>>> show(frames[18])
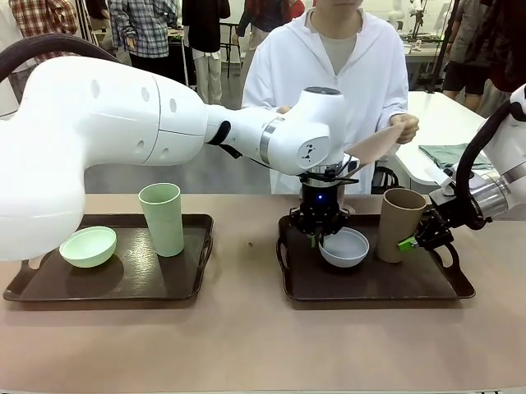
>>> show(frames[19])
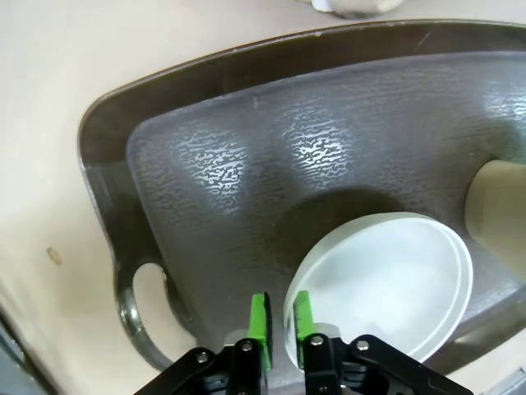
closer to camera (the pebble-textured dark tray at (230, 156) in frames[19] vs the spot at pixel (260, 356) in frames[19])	The spot at pixel (260, 356) in frames[19]
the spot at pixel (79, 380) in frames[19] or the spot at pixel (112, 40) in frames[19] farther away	The spot at pixel (79, 380) in frames[19]
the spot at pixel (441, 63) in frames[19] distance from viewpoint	16.9 cm
